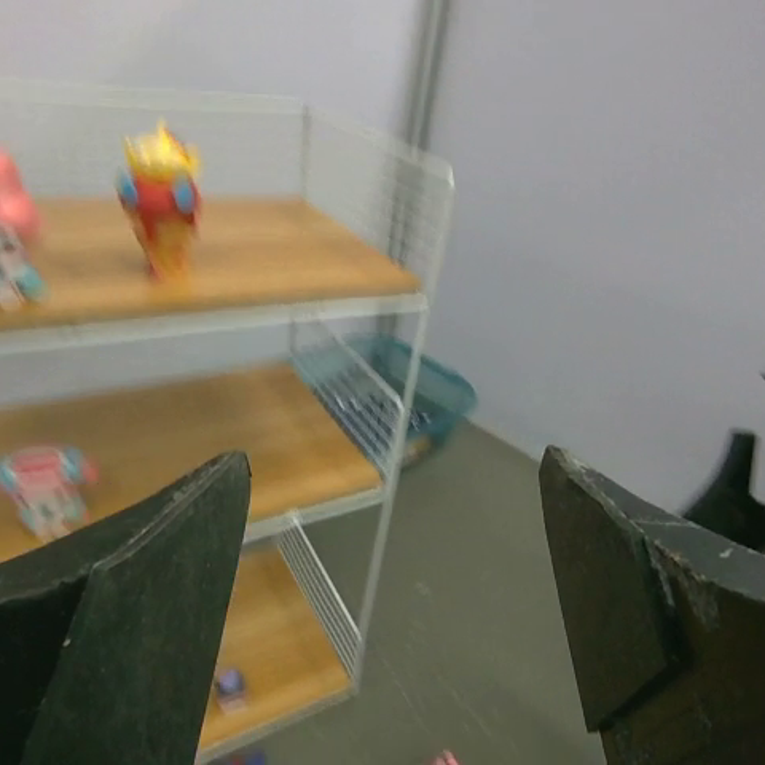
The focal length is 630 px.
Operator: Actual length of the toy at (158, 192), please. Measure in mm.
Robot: about 72 mm
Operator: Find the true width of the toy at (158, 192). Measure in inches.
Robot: about 1.5 in
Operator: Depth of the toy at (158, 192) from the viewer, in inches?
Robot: about 11.8 in
